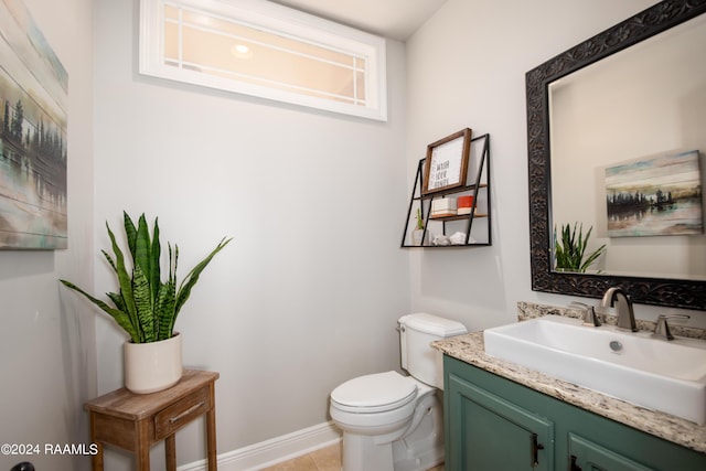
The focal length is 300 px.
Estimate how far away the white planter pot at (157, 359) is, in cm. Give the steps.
Edge pixels: (180, 334), (128, 390)
True size ≈ 32.6 cm
Size in the image = sqrt((180 - 128)^2 + (390 - 334)^2) = 76 px
Distance from the camera = focal length * true size / size in the image = 300 * 32.6 / 76 = 128.7 cm
